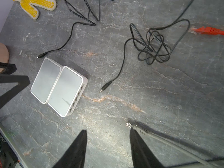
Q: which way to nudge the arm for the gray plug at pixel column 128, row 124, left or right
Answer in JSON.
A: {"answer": "right"}
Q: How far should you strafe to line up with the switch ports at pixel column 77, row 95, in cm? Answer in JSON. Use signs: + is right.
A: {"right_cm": -7.3}
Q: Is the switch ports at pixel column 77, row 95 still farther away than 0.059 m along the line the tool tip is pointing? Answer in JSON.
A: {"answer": true}
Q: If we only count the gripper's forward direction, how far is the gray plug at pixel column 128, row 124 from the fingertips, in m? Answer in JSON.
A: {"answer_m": 0.076}
